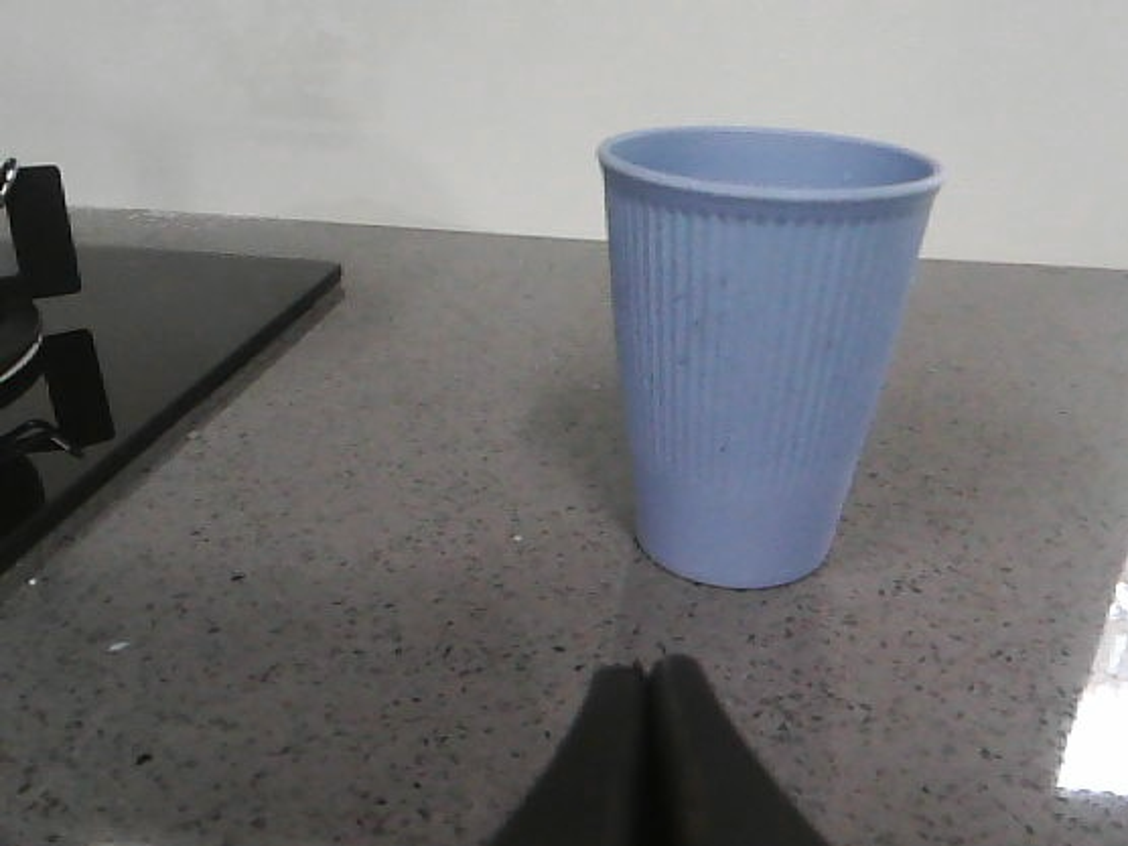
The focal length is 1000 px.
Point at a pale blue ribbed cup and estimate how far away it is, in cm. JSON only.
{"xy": [765, 351], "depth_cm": 22.4}
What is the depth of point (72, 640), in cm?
23.3
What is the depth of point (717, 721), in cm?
9.3
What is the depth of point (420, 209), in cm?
57.3
